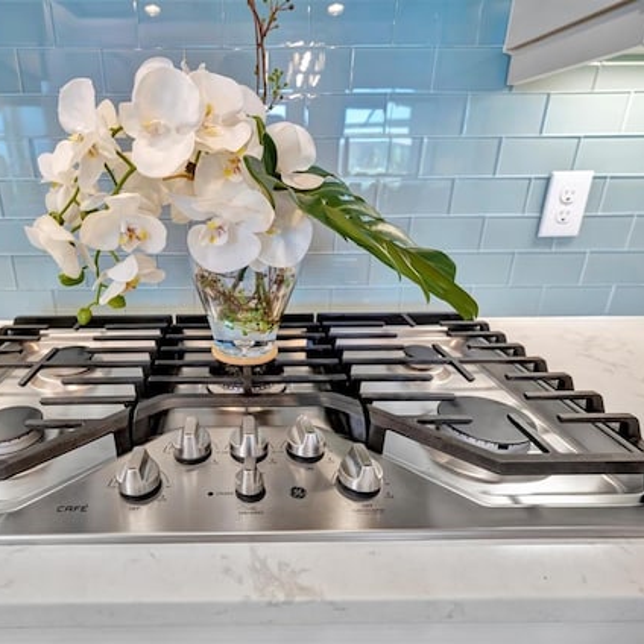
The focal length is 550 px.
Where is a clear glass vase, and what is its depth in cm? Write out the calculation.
Position in the image: (245, 310)
Endpoints: (242, 363), (248, 268)
Size in pixels = √((248 - 242)² + (363 - 268)²) = 95 px
True size ≈ 12.7 cm
Depth = focal length · true size / size in pixels = 550 · 12.7 / 95 = 73.5 cm
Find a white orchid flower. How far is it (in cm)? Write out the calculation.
Position in the image: (161, 119)
Endpoints: (158, 178), (164, 64)
Size in pixels = √((164 - 158)² + (178 - 64)²) = 114 px
True size ≈ 11.6 cm
Depth = focal length · true size / size in pixels = 550 · 11.6 / 114 = 56.0 cm
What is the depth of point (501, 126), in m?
0.967
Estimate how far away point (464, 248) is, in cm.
104.3
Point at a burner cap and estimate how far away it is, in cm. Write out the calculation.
Position in the image: (488, 424)
Endpoints: (438, 406), (530, 442)
Size in pixels = √((530 - 438)² + (442 - 406)²) = 99 px
True size ≈ 11.8 cm
Depth = focal length · true size / size in pixels = 550 · 11.8 / 99 = 65.6 cm
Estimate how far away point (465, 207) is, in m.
1.015
